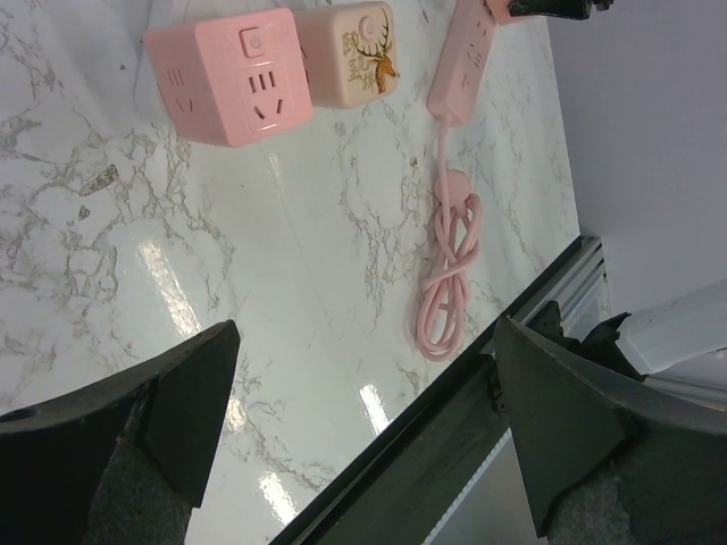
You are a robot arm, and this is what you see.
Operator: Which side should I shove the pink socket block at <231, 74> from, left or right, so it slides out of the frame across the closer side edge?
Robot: right
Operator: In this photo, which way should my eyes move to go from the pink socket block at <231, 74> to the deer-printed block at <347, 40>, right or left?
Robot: right
